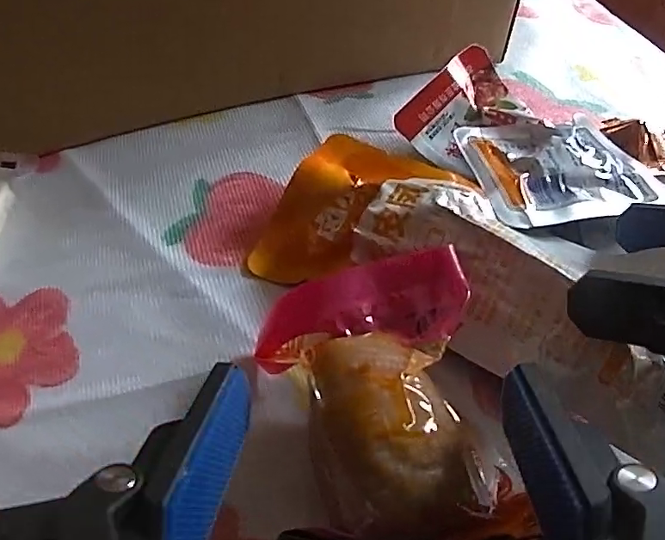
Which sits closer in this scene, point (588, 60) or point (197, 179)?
point (197, 179)

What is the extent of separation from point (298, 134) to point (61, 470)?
6.49 inches

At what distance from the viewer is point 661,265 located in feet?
0.403

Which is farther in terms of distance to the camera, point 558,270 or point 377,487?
point 558,270

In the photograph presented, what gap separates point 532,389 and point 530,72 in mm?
239

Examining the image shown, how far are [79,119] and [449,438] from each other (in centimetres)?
19.6

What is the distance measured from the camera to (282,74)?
0.765 ft

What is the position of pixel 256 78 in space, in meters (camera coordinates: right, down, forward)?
(-0.036, -0.087, 0.230)

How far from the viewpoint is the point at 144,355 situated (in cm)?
15.4

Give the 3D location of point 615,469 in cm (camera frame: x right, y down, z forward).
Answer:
(4.5, 3.4, 7.3)

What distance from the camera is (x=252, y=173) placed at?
20.9cm

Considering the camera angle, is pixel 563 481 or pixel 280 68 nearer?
pixel 563 481

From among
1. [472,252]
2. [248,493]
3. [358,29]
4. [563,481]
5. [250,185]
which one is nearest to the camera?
[563,481]

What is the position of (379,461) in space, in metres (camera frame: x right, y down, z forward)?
(0.009, 0.041, 0.107)

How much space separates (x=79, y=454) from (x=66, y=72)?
14.8cm

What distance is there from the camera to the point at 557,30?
0.327 metres

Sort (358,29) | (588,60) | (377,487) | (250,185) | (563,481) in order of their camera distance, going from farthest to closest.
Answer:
(588,60) > (358,29) > (250,185) > (377,487) > (563,481)

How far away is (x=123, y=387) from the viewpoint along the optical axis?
0.481 ft

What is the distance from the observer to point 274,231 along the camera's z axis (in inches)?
7.13

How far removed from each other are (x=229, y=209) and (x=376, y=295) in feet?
0.267

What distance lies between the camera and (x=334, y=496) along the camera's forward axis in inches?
4.35

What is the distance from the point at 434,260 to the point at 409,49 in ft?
0.512

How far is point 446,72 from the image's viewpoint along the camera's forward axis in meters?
0.217
